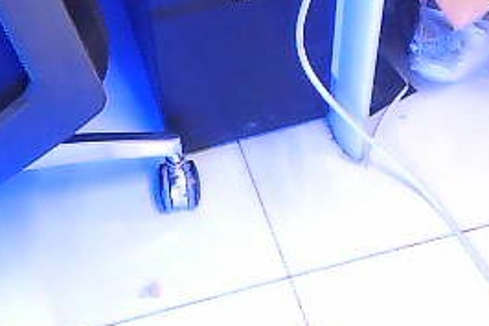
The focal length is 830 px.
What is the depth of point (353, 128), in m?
1.012
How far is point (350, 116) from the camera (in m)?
0.998
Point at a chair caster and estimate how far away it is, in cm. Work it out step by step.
Location: (177, 170)
Opposite edges: (178, 157), (178, 210)
Size in pixels = 210 - 157 = 53 px
Actual size ≈ 6.5 cm
Depth = focal length · actual size / size in pixels = 830 · 6.5 / 53 = 101.8 cm
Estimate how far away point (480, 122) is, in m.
1.076
